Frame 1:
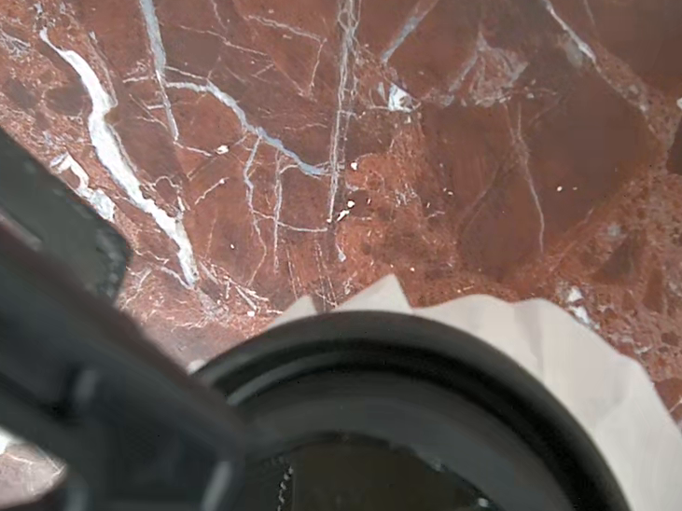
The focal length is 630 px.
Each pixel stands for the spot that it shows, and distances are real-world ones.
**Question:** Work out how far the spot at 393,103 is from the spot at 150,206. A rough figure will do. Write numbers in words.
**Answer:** eleven centimetres

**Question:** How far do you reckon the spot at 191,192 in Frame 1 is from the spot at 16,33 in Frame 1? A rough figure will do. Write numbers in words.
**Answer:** eleven centimetres

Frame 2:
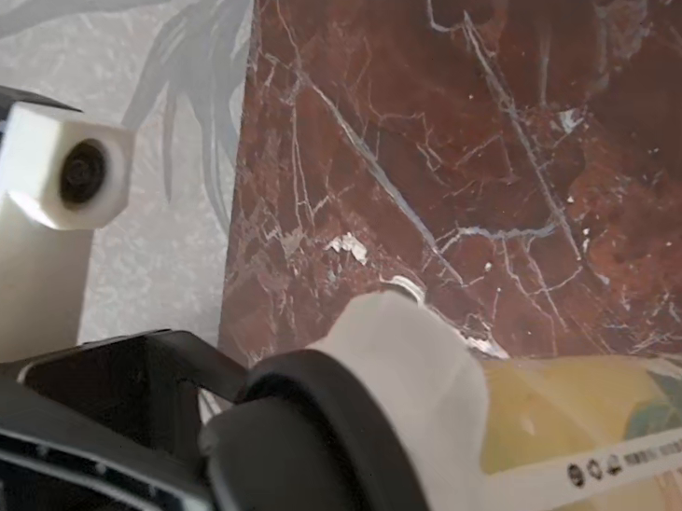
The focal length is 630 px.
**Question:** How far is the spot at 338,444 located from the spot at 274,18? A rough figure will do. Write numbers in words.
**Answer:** forty-eight centimetres

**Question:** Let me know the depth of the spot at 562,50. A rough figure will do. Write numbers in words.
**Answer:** twenty-eight centimetres

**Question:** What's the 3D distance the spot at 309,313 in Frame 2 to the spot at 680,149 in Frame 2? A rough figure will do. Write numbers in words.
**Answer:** thirty-one centimetres

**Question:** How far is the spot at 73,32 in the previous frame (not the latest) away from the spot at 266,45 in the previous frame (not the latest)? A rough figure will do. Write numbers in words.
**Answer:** nine centimetres

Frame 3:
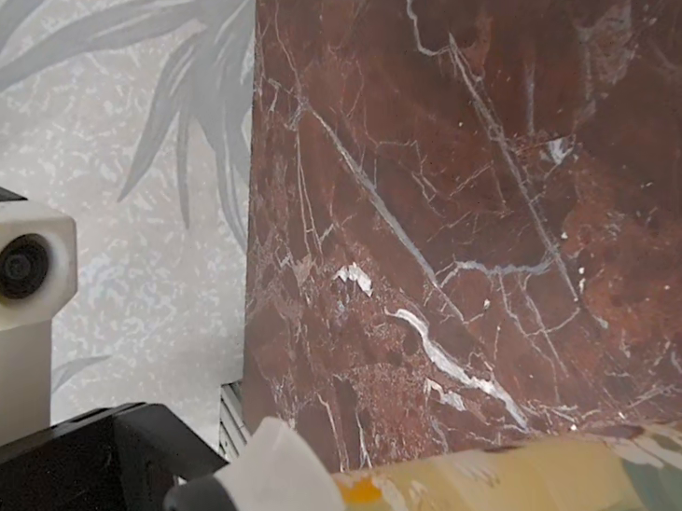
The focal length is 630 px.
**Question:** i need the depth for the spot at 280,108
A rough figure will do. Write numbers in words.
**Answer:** fifty-two centimetres

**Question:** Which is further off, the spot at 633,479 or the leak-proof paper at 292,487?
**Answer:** the spot at 633,479

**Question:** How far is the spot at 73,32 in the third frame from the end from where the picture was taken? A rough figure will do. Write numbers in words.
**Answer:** twenty-eight centimetres

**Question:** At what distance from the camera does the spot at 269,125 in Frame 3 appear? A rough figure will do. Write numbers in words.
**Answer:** fifty-five centimetres

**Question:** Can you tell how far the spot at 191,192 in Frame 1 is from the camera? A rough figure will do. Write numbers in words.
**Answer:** twenty-eight centimetres

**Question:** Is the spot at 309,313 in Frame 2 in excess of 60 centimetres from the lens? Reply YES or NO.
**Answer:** NO

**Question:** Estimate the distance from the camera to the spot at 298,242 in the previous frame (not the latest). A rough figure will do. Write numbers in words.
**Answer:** fifty centimetres

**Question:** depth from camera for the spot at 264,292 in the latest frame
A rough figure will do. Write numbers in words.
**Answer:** fifty-eight centimetres

